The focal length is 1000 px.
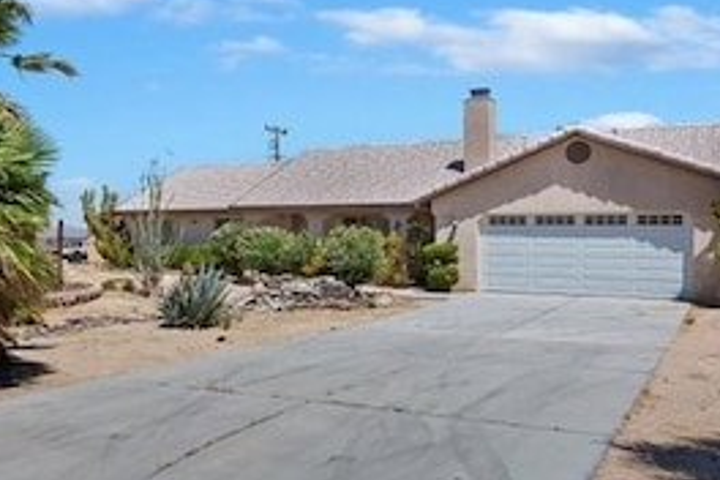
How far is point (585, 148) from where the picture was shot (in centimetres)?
2990

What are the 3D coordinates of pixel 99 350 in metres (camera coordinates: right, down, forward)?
(-3.93, 1.68, 14.64)

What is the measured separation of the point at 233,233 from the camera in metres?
34.7

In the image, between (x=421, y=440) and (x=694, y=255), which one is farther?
(x=694, y=255)

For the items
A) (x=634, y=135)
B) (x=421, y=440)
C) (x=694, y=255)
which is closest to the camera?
(x=421, y=440)

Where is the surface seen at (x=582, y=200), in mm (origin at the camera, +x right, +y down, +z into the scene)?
(6120, -1129, 30004)

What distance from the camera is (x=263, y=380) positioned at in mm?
12176

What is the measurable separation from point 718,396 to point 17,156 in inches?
338

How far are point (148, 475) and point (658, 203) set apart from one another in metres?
23.7

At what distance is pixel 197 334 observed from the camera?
17.6 m

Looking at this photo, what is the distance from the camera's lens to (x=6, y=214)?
36.0ft

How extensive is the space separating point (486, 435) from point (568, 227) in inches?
842

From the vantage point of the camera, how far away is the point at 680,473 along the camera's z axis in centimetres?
843

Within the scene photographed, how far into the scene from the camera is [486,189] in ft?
103

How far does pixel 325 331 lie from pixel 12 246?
28.4 feet

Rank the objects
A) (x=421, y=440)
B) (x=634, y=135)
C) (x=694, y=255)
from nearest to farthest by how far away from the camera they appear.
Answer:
(x=421, y=440)
(x=694, y=255)
(x=634, y=135)

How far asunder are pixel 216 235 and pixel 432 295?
31.4 ft

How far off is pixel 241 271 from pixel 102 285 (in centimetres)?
571

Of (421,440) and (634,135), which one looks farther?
(634,135)

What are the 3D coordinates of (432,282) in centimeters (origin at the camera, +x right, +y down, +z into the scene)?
(204, 127, 3091)

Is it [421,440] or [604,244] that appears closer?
[421,440]

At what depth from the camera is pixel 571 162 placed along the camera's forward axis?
30123mm

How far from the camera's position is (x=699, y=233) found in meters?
28.6
